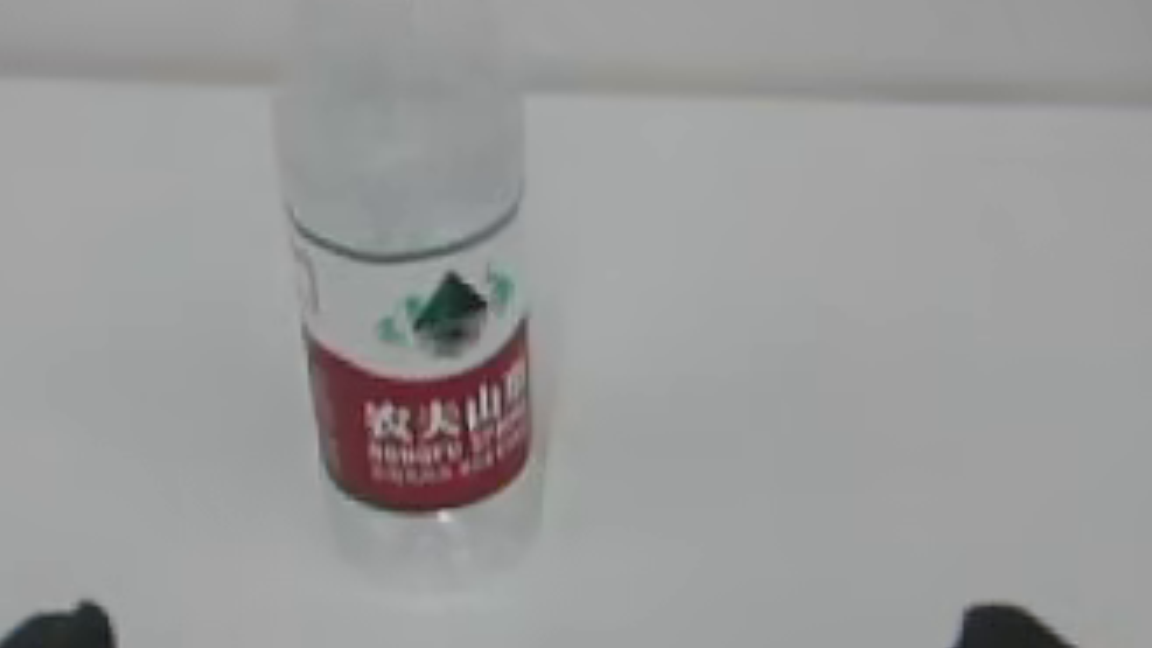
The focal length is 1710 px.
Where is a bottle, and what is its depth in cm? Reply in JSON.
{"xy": [407, 204], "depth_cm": 42.0}
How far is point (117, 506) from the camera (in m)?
0.536
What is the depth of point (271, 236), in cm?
63.9
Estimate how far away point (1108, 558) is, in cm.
50.7
